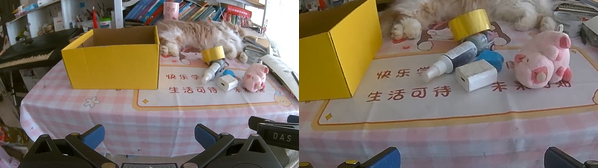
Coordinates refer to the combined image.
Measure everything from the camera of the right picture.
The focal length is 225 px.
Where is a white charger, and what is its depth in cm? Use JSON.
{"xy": [476, 77], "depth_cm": 32.6}
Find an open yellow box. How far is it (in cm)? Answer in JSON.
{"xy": [315, 58], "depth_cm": 27.4}
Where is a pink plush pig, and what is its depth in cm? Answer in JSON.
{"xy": [542, 64], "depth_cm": 30.9}
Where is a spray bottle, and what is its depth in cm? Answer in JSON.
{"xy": [451, 63], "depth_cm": 35.8}
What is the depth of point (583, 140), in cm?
27.7
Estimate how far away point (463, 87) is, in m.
0.342
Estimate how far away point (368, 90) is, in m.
0.344
